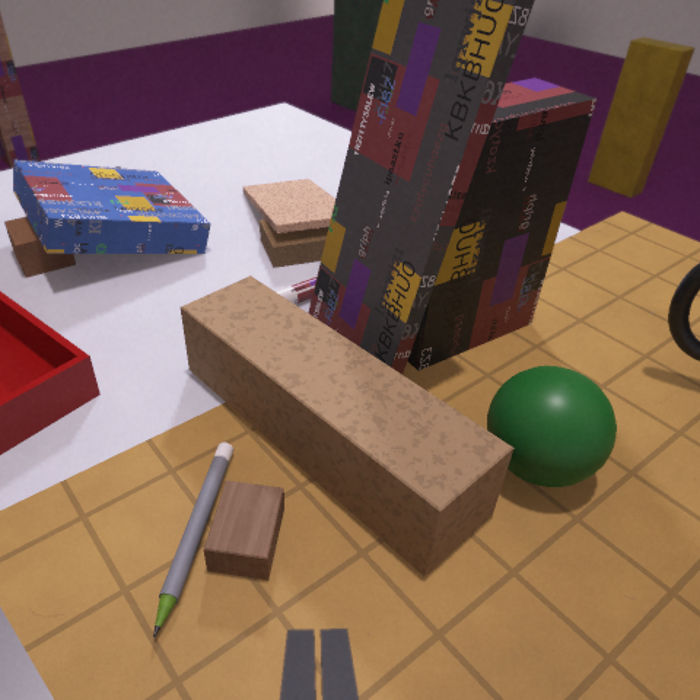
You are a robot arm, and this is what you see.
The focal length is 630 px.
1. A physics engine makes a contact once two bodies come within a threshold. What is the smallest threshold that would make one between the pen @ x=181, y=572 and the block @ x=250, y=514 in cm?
0.5 centimetres
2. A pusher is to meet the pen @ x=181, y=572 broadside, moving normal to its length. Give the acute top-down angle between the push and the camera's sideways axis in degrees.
5°
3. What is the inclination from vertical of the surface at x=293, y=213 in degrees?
79°
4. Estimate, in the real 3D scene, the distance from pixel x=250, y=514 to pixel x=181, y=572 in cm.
3.6 centimetres
